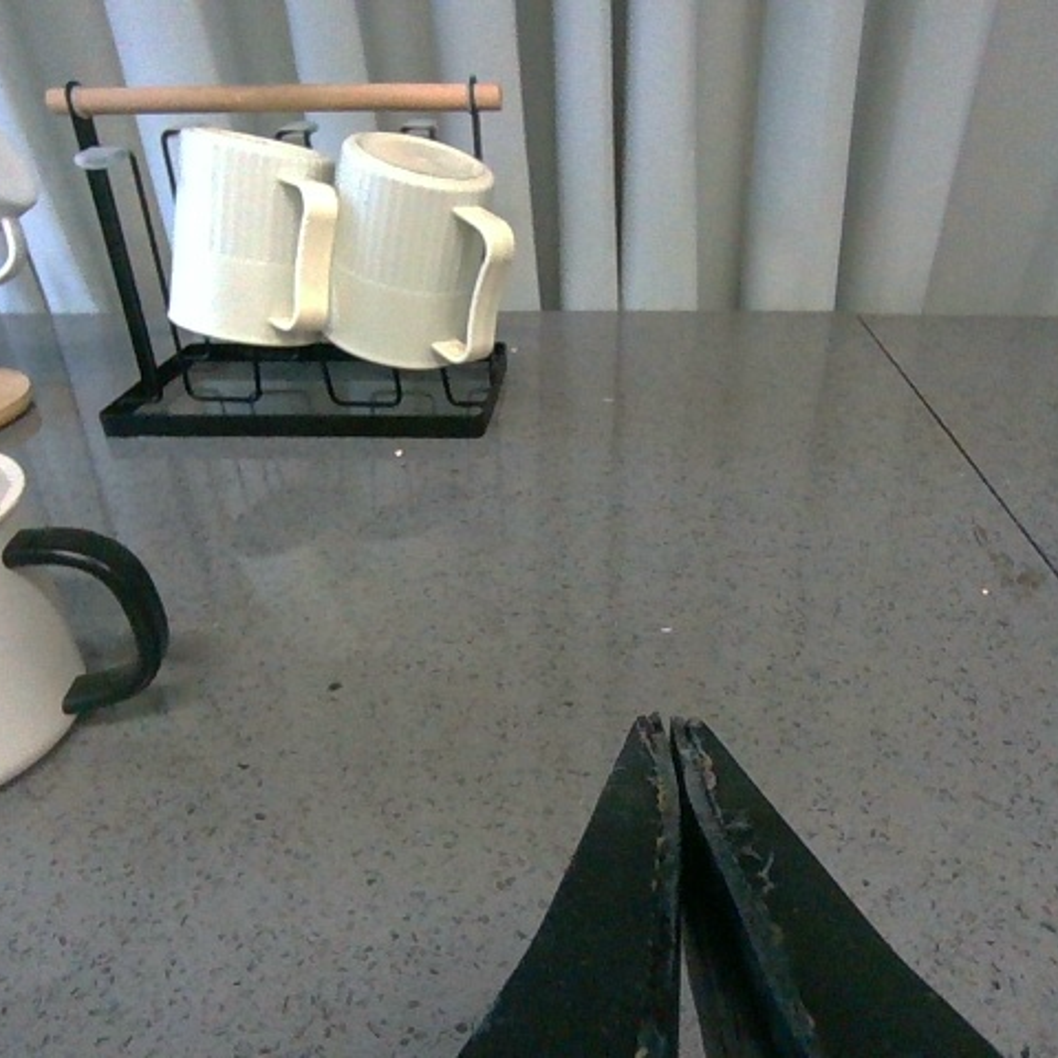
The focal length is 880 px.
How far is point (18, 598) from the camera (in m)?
0.261
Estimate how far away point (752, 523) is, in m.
0.413
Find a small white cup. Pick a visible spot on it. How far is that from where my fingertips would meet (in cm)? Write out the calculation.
Where the fingertips would meet: pixel (634, 736), depth ≈ 10.0 cm
Small white cup: pixel (252, 219), depth ≈ 43.3 cm
Forward = object depth - fingertip depth = 43.3 - 10.0 = 33.3 cm
Right of the fingertips ≈ -16.3 cm
Down from the fingertips ≈ -18.2 cm
Total distance = sqrt(forward^2 + right^2 + down^2) = sqrt(33.3^2 + (-16.3)^2 + (-18.2)^2) = 41.3 cm
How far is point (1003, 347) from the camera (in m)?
0.625
